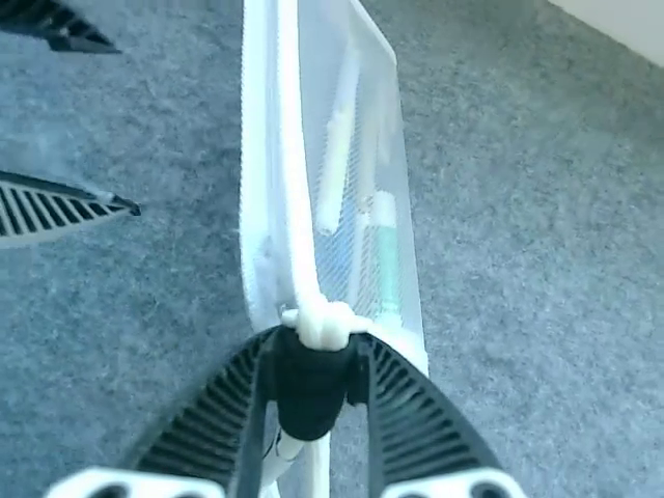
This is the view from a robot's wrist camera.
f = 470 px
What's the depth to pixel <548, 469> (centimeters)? 24.4 centimeters.
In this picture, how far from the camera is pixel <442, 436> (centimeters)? 8.6 centimeters.
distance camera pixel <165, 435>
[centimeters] 8.2 centimeters.
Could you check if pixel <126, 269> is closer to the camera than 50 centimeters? Yep.
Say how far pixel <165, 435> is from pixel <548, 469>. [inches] 9.0 inches.
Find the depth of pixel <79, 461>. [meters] 0.192 meters.
